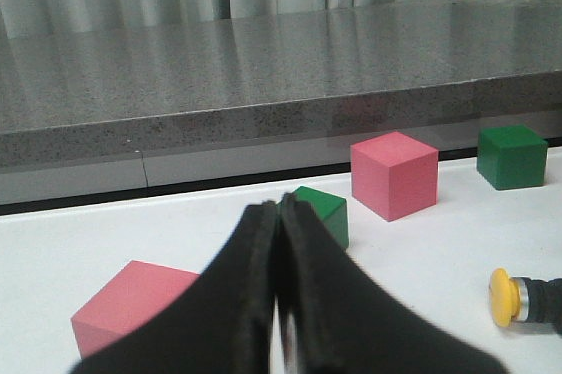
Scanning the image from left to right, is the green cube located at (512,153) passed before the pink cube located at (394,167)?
No
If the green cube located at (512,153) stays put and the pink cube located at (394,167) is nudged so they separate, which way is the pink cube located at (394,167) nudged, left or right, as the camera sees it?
Left
